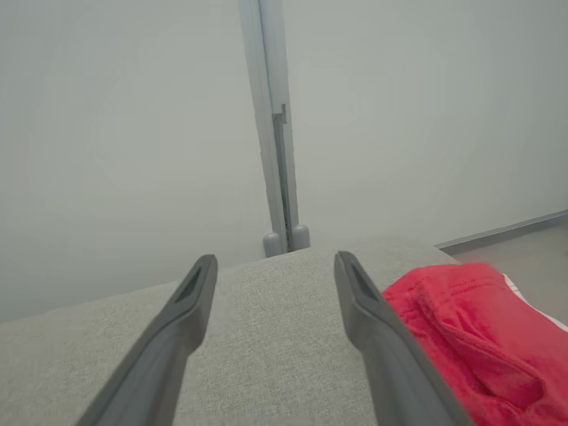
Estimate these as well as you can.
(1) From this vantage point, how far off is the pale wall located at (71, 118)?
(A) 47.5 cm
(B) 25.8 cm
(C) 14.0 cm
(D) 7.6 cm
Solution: A
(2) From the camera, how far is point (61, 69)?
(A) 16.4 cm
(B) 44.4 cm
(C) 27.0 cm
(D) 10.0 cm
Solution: B
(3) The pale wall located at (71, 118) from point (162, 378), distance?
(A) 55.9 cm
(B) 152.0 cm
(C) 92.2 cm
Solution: A
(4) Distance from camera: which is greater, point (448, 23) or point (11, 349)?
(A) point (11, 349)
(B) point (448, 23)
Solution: B
